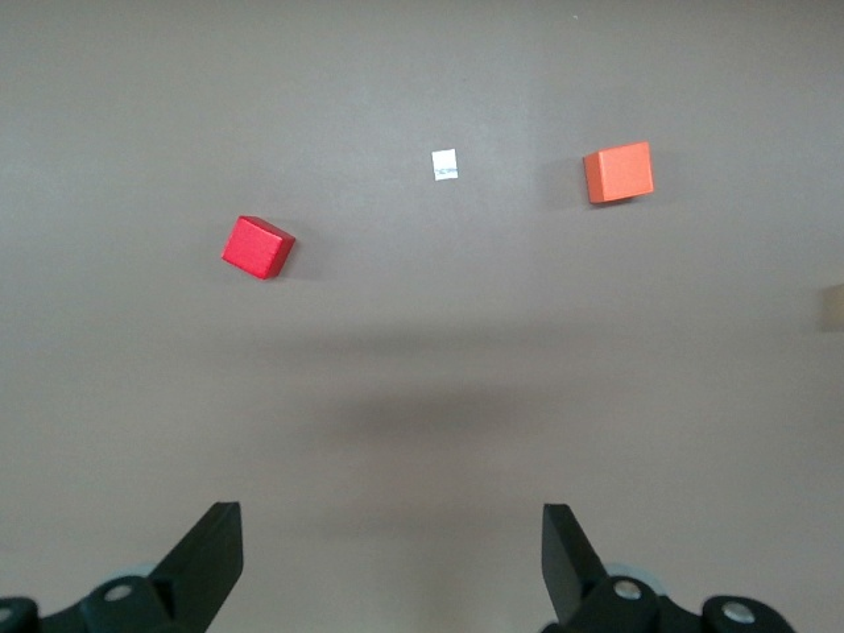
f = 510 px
How far do the fingertips need to slide left or right to match up with the small paper tag at (445, 164)?
=> right by 1.2 in
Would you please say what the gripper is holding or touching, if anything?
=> Nothing; it's empty
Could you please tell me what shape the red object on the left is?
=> Roughly a cube
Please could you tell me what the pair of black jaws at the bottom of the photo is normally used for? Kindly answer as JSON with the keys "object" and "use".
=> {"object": "gripper jaws", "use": "grasping and holding objects"}
